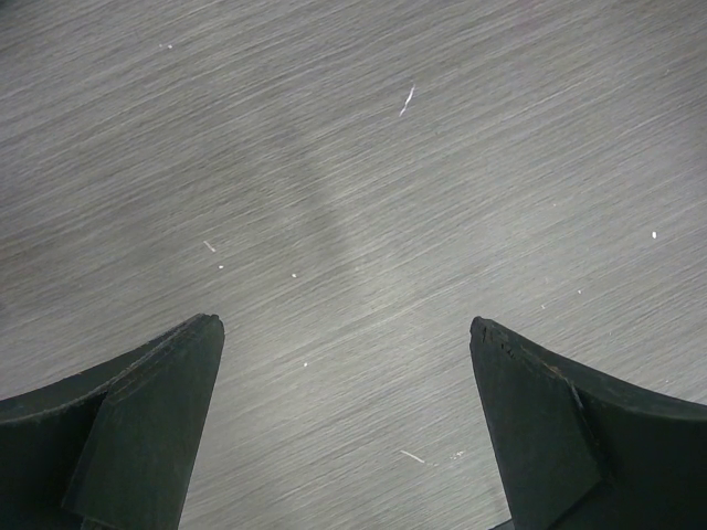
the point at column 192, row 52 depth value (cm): 30.6
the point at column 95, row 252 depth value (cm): 31.8
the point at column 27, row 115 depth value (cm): 30.0
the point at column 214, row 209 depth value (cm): 32.4
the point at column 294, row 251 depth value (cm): 33.5
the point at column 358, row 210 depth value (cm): 33.5
